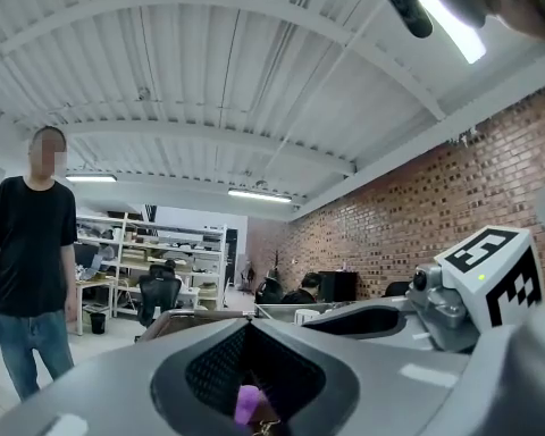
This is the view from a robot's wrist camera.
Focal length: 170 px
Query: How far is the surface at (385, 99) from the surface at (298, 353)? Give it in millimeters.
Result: 2660 mm
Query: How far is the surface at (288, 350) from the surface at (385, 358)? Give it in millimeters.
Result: 42 mm
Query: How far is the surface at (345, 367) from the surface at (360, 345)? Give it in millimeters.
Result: 16 mm
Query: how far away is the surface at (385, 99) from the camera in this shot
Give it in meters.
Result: 1.75 m
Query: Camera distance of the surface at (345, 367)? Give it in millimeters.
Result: 52 mm
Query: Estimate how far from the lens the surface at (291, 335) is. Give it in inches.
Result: 3 in
